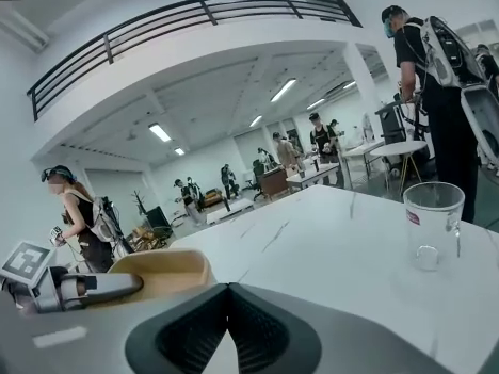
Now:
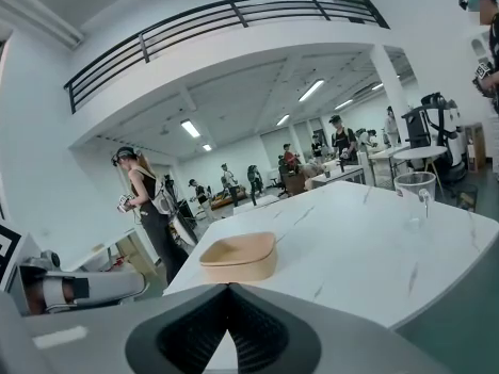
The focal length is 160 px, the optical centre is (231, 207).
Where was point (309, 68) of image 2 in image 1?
[281, 68]
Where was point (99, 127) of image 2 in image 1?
[62, 135]
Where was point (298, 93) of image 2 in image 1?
[270, 93]
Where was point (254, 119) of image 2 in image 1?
[226, 121]
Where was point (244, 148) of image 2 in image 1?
[218, 151]
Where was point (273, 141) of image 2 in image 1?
[247, 142]
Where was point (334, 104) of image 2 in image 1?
[306, 104]
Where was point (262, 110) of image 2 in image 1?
[235, 111]
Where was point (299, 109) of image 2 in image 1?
[271, 109]
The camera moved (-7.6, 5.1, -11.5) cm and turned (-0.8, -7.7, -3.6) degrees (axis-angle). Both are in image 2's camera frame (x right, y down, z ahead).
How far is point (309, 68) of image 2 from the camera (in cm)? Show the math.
Same point in image 1: (281, 68)
Lens distortion: too large to triangulate
Depth ≈ 267.8 cm
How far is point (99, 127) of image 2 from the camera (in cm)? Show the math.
Same point in image 1: (62, 135)
Lens distortion: too large to triangulate
Depth ≈ 188.5 cm
